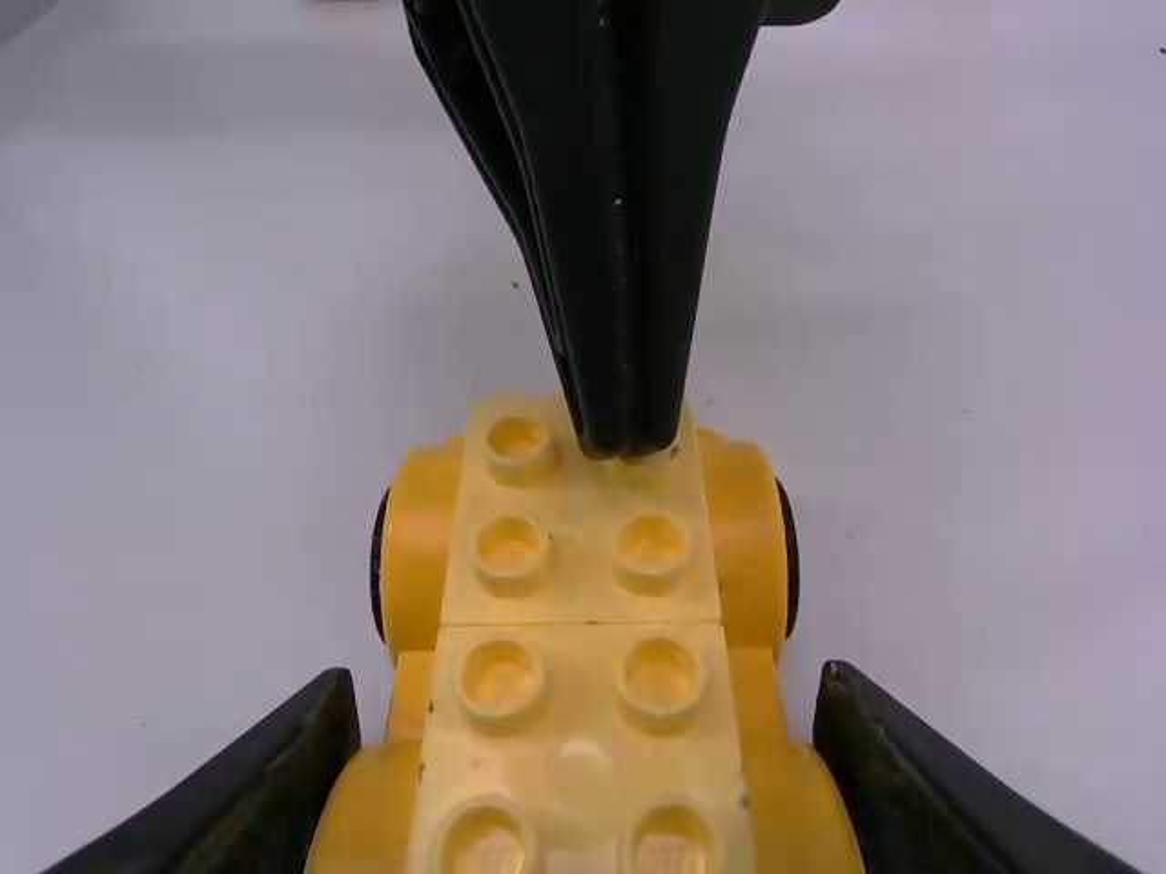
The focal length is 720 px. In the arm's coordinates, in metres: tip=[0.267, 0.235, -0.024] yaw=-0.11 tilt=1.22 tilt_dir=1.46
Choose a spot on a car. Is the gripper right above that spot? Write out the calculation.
Car: pixel (429, 539)
Going straight down, the gripper lands at: (590, 707)
Error right in the image ≈ -0.021 m
Error up in the image ≈ 0.017 m
Image right, in the arm's axes = (cos(yaw), sin(yaw)) = (cos(-0.11), sin(-0.11)) = (0.994, -0.110)
Image up, in the arm's axes = (-sin(yaw), cos(yaw)) = (0.110, 0.994)
Move = error right × image right + error up × image up = -0.021 × (0.994, -0.110) + 0.017 × (0.110, 0.994) = (-0.019, 0.019) m
Target = tip + move = (0.267, 0.235) + (-0.019, 0.019) = (0.248, 0.254) m
Distance to move = √((-0.019)² + 0.019²) = 0.027 m
Lined up (within 0.02 m)? 0.027 ≥ 0.02, so no
